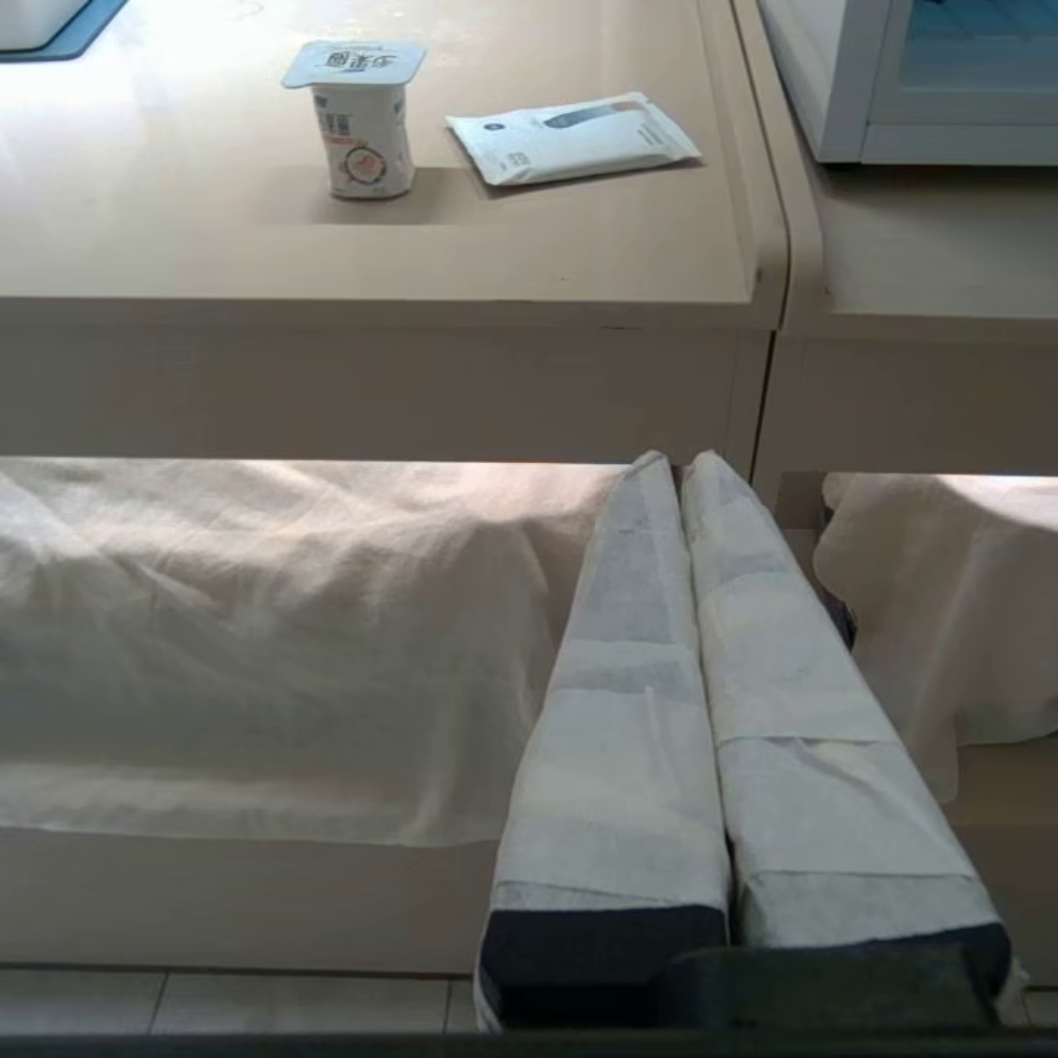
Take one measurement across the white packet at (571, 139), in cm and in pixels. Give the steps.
Actual span ≈ 12.2 cm
Opposite edges: (469, 153), (677, 126)
Span in pixels = √((677 − 469)² + (153 − 126)²) = 210 px
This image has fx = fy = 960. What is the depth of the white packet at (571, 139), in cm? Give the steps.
Depth = focal length × actual span ÷ span in pixels = 960 × 12.2 ÷ 210 = 55.8 cm
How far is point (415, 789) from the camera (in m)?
0.79
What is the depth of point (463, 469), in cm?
75.9
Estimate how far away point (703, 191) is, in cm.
50.3
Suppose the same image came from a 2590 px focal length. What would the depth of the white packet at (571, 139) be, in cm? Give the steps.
Depth = focal length × actual span ÷ span in pixels = 2590 × 12.2 ÷ 210 = 150.5 cm
